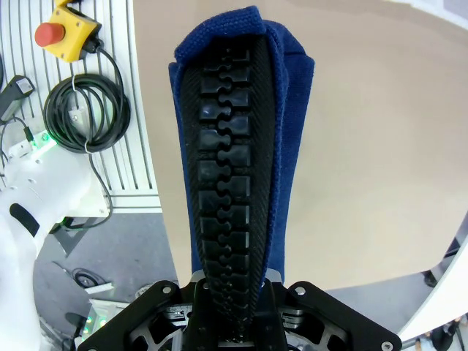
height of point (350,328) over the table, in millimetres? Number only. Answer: 264
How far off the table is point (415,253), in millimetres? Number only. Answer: 0
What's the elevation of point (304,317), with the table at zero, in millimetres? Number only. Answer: 252
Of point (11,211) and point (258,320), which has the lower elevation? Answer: point (11,211)
